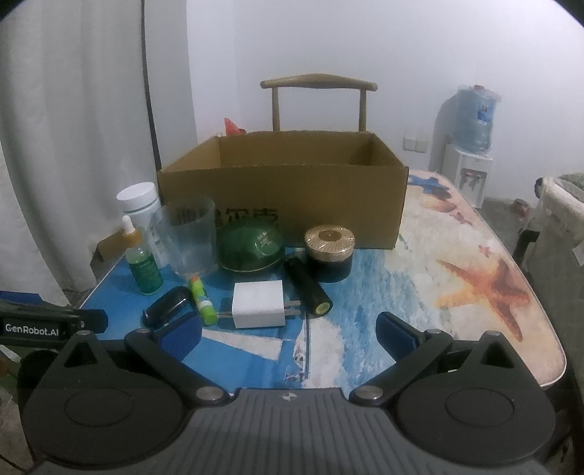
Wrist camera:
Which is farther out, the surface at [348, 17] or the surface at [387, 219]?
the surface at [348, 17]
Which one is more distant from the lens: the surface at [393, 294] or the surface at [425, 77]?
the surface at [425, 77]
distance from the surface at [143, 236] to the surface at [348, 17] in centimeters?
about 178.3 cm
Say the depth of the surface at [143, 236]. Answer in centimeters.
about 32.6 cm
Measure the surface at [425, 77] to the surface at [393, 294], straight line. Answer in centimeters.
about 171.7 cm
